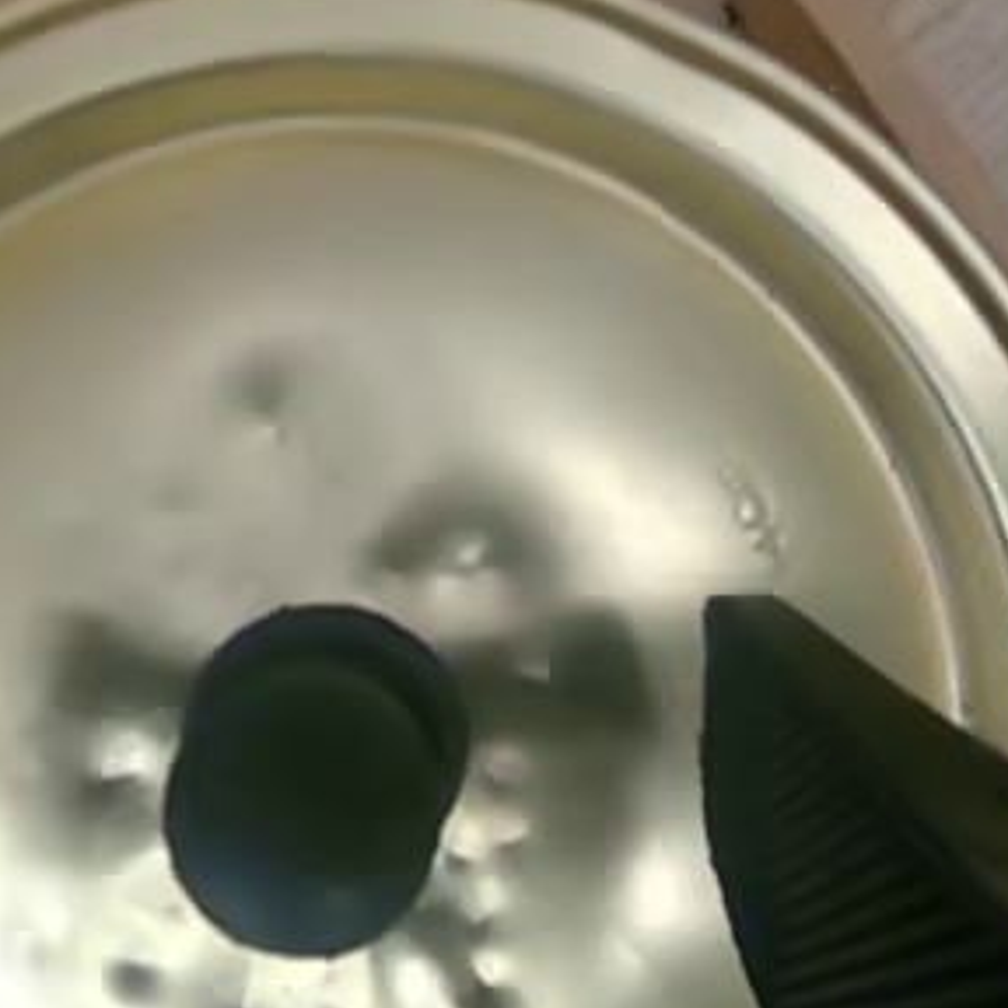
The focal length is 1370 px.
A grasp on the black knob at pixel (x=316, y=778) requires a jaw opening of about 2cm.
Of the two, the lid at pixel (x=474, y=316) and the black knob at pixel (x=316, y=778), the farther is the lid.
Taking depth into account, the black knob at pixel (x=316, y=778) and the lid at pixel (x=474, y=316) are 5cm apart.
